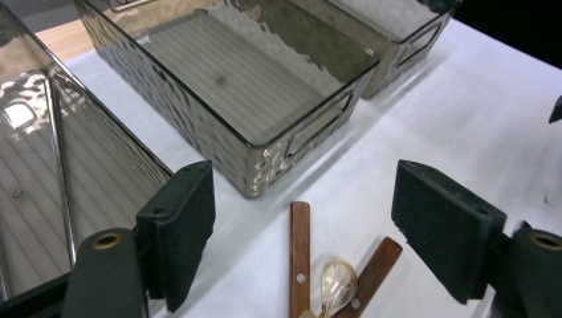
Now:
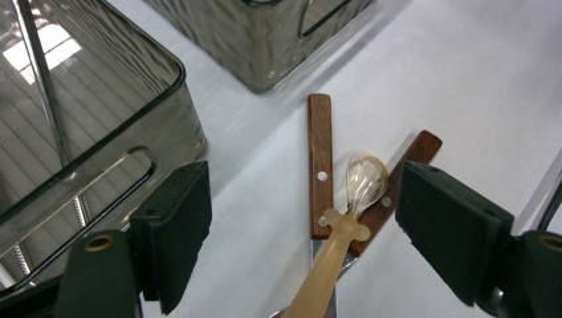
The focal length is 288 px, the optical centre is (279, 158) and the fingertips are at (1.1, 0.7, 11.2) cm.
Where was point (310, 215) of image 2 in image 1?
[289, 314]
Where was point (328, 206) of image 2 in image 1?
[305, 307]
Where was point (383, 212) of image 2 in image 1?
[353, 313]
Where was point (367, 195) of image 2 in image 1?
[339, 298]
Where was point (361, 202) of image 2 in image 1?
[333, 304]
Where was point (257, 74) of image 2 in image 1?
[250, 186]
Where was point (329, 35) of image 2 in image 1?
[309, 150]
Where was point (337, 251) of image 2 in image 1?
out of view
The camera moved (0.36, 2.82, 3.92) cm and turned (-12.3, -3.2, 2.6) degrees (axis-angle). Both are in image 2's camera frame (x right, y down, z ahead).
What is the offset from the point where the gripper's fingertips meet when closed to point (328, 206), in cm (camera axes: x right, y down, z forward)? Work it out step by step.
Match in image 1: (305, 307)
Lens distortion: small
Without the rotation = (305, 307) rotated by (12.3, 3.2, -2.6) degrees = (324, 235)
Shift in y = 235 − 206 = 29 px
Pixels from centre = 235 − 158 = 77 px
Depth = (focal length × move down − pixels from centre × move ahead) / shift = (288 × 2.82 − 77 × 3.92) / 29 = (812.16 − 301.84) / 29 = 510.32 / 29 = 17.6 cm
Right of the camera = (x − centre x) × depth / focal length = (328 − 279) × 17.6 / 288 = 3.0 cm
Down from the camera = (y − centre y) × depth / focal length = (206 − 158) × 17.6 / 288 = 2.9 cm
From the fingertips = (right, down, depth) − fingertips = (3.0, 2.9, 17.6) − (1.1, 0.7, 11.2) = (1.9, 2.2, 6.4) cm
Would closing now pinch that exact spot? no
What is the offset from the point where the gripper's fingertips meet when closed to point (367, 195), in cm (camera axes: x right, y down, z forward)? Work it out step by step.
Match in image 1: (339, 298)
Lens distortion: small
Without the rotation = (339, 298) rotated by (12.3, 3.2, -2.6) degrees = (355, 226)
Shift in y = 226 − 195 = 31 px
Pixels from centre = 226 − 158 = 68 px
Depth = (focal length × move down − pixels from centre × move ahead) / shift = (288 × 2.82 − 68 × 3.92) / 31 = (812.16 − 266.56) / 31 = 545.6 / 31 = 17.6 cm
Right of the camera = (x − centre x) × depth / focal length = (367 − 279) × 17.6 / 288 = 5.4 cm
Down from the camera = (y − centre y) × depth / focal length = (195 − 158) × 17.6 / 288 = 2.3 cm
From the fingertips = (right, down, depth) − fingertips = (5.4, 2.3, 17.6) − (1.1, 0.7, 11.2) = (4.3, 1.6, 6.4) cm
Would closing now pinch that exact spot? no
